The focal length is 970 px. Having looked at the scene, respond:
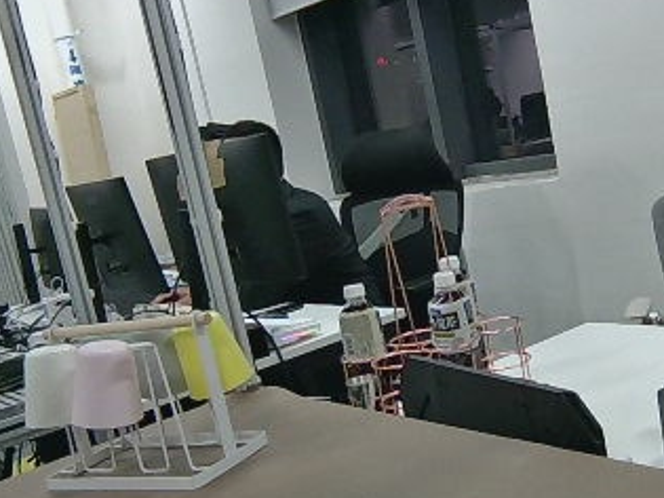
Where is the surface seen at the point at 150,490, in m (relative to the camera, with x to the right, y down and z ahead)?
(-0.194, 0.262, 1.081)

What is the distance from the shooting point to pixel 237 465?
3.599ft

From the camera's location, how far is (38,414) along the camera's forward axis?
113.0 centimetres

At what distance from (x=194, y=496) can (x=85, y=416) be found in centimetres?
15.4

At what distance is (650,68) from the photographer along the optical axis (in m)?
2.89

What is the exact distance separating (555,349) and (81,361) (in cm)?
84.5

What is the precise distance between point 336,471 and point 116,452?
1.152 feet

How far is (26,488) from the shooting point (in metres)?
1.20

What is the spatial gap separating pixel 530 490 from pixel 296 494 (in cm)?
24.5

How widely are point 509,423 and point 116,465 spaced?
478 millimetres

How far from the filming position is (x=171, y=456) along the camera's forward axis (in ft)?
3.87

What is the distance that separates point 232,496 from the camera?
39.40 inches

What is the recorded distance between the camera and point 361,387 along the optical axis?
129.4 cm

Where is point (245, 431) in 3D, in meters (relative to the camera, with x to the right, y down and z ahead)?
(-0.100, 0.214, 1.157)

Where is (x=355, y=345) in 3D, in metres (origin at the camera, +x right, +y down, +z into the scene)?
(0.034, 0.139, 1.414)

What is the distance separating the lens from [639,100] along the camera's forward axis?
2.94 meters

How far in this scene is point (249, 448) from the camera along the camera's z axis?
3.684 feet
